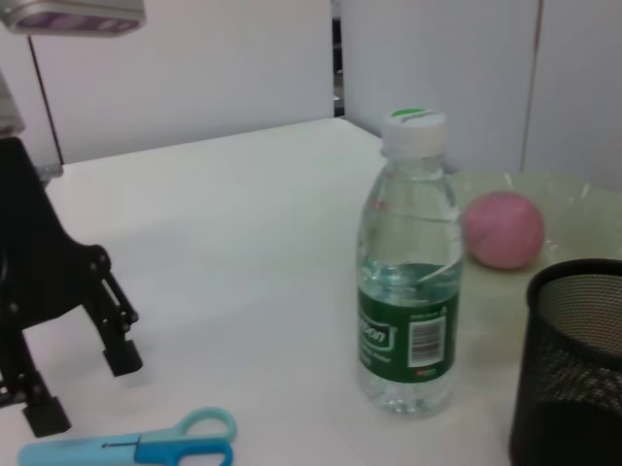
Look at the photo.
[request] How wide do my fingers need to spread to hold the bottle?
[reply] About 56 mm
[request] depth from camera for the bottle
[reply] About 309 mm
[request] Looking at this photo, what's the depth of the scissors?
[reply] About 336 mm
